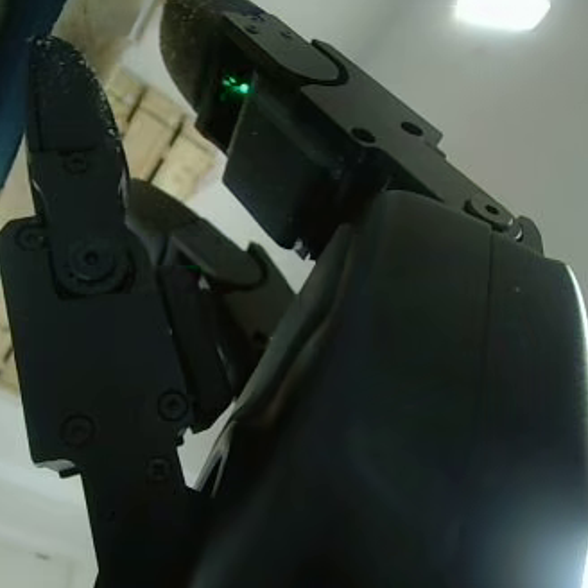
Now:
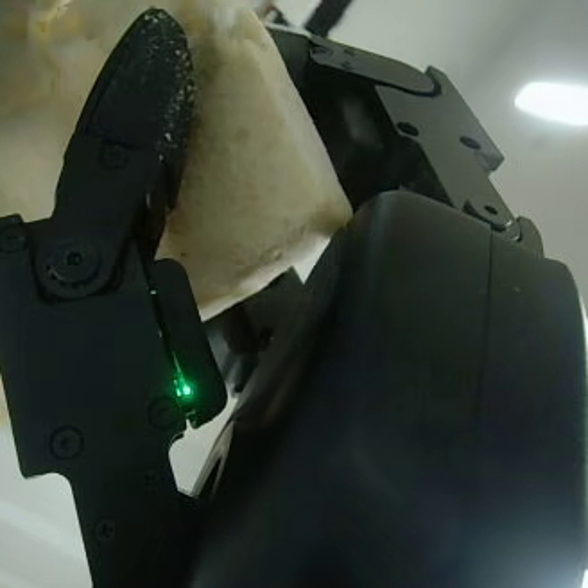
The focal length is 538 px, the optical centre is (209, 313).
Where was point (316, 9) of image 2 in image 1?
out of view
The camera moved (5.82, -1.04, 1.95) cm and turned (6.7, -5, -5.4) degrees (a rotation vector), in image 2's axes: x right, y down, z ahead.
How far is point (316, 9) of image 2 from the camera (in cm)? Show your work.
Match in image 1: out of view, so can't triangulate
Depth ≈ 358.1 cm
